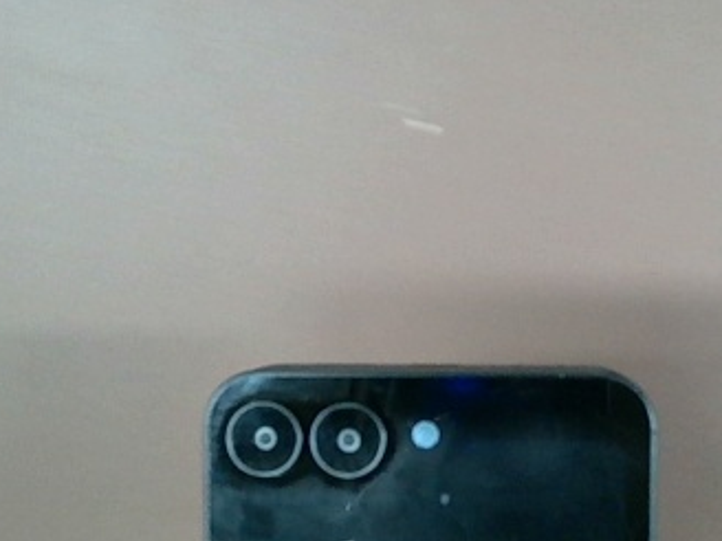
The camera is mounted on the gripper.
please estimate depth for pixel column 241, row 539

Approximately 142 millimeters

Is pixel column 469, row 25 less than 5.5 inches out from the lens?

Nope

